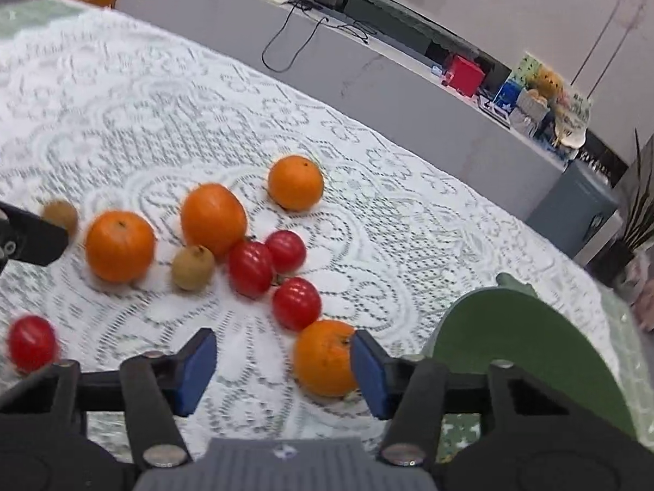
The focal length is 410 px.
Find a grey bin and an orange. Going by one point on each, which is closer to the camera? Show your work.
Grey bin: at (580, 200), depth: about 113.0 cm
Orange: at (296, 185), depth: about 31.4 cm
Depths: 31.4 < 113.0
Closer: orange
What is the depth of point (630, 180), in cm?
135.7
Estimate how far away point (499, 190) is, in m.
1.455
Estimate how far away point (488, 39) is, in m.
1.366
